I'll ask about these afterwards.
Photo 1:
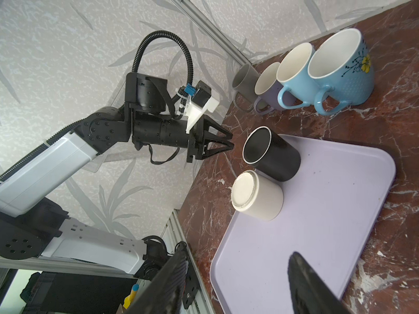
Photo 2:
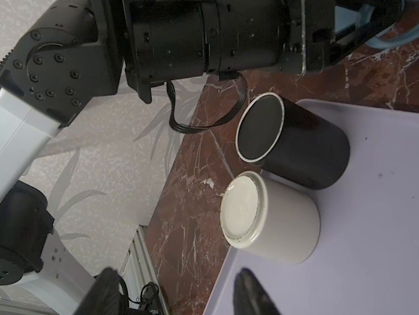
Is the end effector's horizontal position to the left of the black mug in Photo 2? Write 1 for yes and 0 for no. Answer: 1
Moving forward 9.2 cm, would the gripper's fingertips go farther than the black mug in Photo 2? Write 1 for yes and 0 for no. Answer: 0
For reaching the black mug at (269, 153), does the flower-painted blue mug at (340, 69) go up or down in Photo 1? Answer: down
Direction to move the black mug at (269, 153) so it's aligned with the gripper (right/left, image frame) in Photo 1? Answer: left
